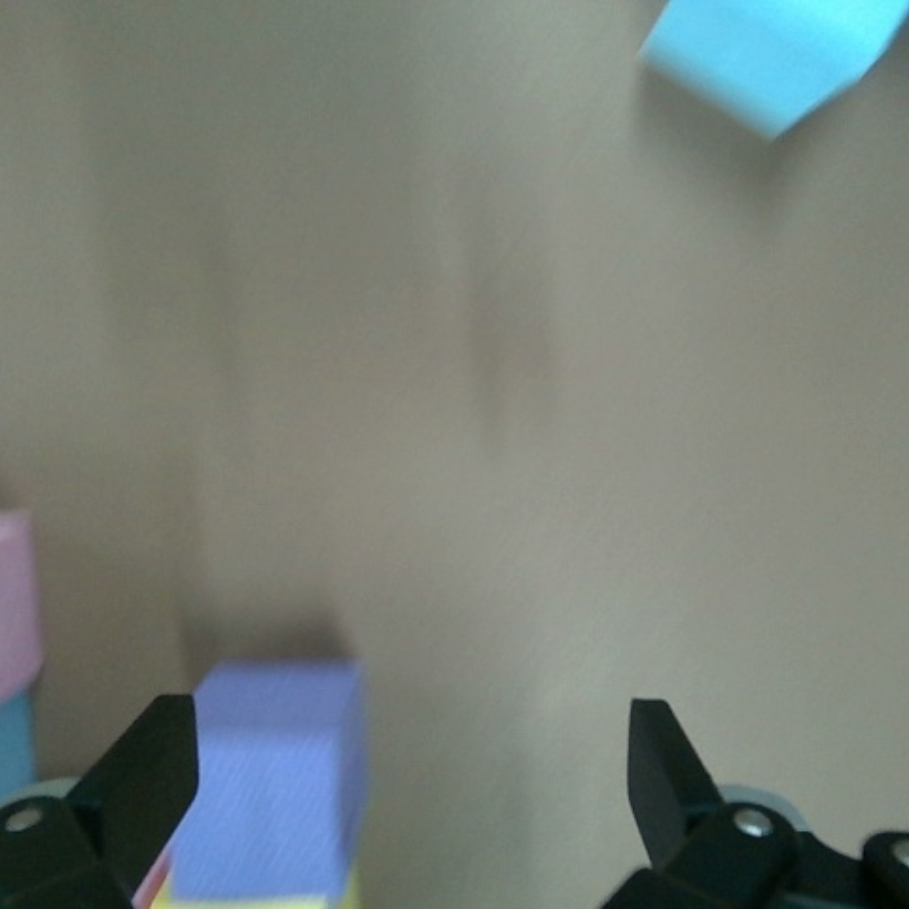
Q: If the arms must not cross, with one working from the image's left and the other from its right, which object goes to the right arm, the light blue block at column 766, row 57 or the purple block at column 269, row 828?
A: the light blue block
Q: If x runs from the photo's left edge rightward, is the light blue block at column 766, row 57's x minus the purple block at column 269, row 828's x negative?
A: no
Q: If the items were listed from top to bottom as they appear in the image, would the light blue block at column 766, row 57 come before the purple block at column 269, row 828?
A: yes
